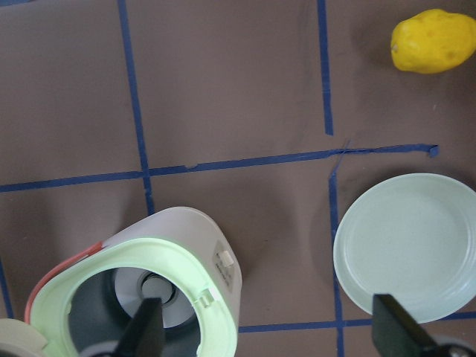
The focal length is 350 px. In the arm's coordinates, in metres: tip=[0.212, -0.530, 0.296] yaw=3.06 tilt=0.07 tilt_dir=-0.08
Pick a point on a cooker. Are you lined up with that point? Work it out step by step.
Cooker: at (171, 245)
Where the gripper would land: (265, 197)
Offset right in the image ~ -0.082 m
Offset up in the image ~ -0.014 m
Image right, in the arm's axes = (cos(yaw), sin(yaw)) = (cos(3.06), sin(3.06)) = (-0.997, 0.082)
Image up, in the arm's axes = (-sin(yaw), cos(yaw)) = (-0.082, -0.997)
Move = offset right * image right + offset up * image up = -0.082 * (-0.997, 0.082) + (-0.014) * (-0.082, -0.997) = (0.083, 0.007) m
New position = tip + move = (0.212, -0.530) + (0.083, 0.007) = (0.295, -0.523) m
Distance to move = sqrt(0.083**2 + 0.007**2) = 0.083 m
Lined up (within 0.02 m)? 0.083 >= 0.02, so no
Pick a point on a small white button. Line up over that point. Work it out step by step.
Small white button: at (222, 259)
Where the gripper would land: (265, 197)
Offset right in the image ~ -0.048 m
Offset up in the image ~ -0.053 m
Image right, in the arm's axes = (cos(yaw), sin(yaw)) = (cos(3.06), sin(3.06)) = (-0.997, 0.082)
Image up, in the arm's axes = (-sin(yaw), cos(yaw)) = (-0.082, -0.997)
Move = offset right * image right + offset up * image up = -0.048 * (-0.997, 0.082) + (-0.053) * (-0.082, -0.997) = (0.052, 0.049) m
New position = tip + move = (0.212, -0.530) + (0.052, 0.049) = (0.264, -0.481) m
Distance to move = sqrt(0.052**2 + 0.049**2) = 0.071 m
Lined up before the move (within 0.02 m)? 0.071 >= 0.02, so no
